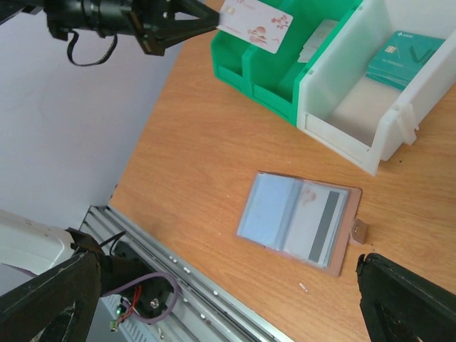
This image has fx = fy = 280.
* **required vertical gripper shift to the white VIP card at pixel 254,21, wrist frame (centimetres):** up 9
* **the white credit card at pixel 315,37 distance along gripper axis (centimetres):** 41
* **TCP correction for the white credit card at pixel 315,37 (centimetres):** right 13; up 7
* **the white VIP card at pixel 254,21 horizontal side vs hand:** right
* **the white VIP card at pixel 254,21 distance along gripper axis (centimetres):** 31
